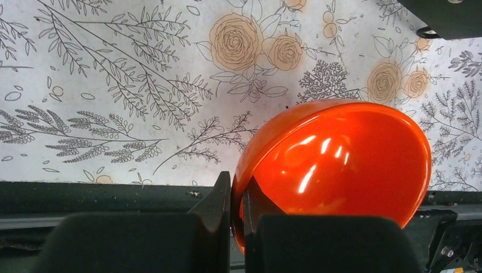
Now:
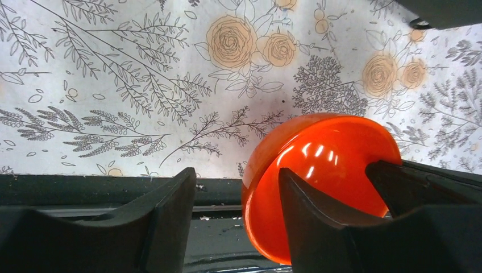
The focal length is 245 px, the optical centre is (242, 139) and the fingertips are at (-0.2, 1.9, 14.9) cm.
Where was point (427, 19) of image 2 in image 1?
[434, 28]
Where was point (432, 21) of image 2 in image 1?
[439, 31]
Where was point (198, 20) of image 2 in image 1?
[201, 16]
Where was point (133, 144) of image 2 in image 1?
[125, 149]
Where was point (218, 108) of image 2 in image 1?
[219, 112]
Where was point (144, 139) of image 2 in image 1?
[137, 143]
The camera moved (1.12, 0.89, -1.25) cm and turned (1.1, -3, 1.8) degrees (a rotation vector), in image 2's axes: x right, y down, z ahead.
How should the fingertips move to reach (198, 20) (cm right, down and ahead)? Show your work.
Same point in image 1: (201, 16)
Lens distortion: small
Corrected for the turn = (201, 16) rotated by (-1.1, 3, -1.8) degrees = (211, 24)
Disparity in x = 211 - 198 = 13 px
Pixels from centre = 211 - 242 = -31 px
Depth = (focal length × move right - pixels from centre × move ahead) / disparity = (245 × 1.12 - (-31) × (-1.25)) / 13 = (274.4 - 38.75) / 13 = 235.65 / 13 = 18.1 cm
Right of the camera = (x - centre x) × depth / focal length = (198 - 242) × 18.1 / 245 = -3.3 cm
Down from the camera = (y - centre y) × depth / focal length = (20 - 139) × 18.1 / 245 = -8.8 cm
From the fingertips = (right, down, depth) - fingertips = (-3.3, -8.8, 18.1) - (-0.2, 1.9, 14.9) = (-3.1, -10.7, 3.2) cm
Between the fingers? no
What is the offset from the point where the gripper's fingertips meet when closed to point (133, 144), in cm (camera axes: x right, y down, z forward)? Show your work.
Same point in image 1: (125, 149)
Lens distortion: small
Corrected for the turn = (125, 149) rotated by (-1.1, 3, -1.8) degrees = (141, 157)
Disparity in y = 157 - 144 = 13 px
Pixels from centre = 157 - 139 = 18 px
Depth = (focal length × move down - pixels from centre × move ahead) / disparity = (245 × 0.89 - 18 × (-1.25)) / 13 = (218.05 - (-22.5)) / 13 = 240.55 / 13 = 18.5 cm
Right of the camera = (x - centre x) × depth / focal length = (133 - 242) × 18.5 / 245 = -8.2 cm
Down from the camera = (y - centre y) × depth / focal length = (144 - 139) × 18.5 / 245 = 0.4 cm
From the fingertips = (right, down, depth) - fingertips = (-8.2, 0.4, 18.5) - (-0.2, 1.9, 14.9) = (-8.0, -1.5, 3.6) cm
Between the fingers? no
